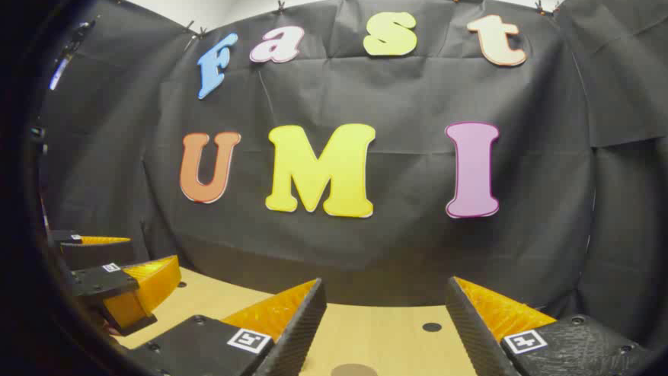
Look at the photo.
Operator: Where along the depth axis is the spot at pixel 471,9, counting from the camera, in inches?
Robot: 25.5 in
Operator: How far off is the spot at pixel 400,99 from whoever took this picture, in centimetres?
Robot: 70.2 cm
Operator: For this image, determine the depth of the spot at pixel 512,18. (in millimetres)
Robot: 577 mm
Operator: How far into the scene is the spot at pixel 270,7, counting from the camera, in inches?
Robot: 34.7 in
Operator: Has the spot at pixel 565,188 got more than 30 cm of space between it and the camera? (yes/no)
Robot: yes
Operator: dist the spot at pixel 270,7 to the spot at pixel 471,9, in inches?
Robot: 37.8 in
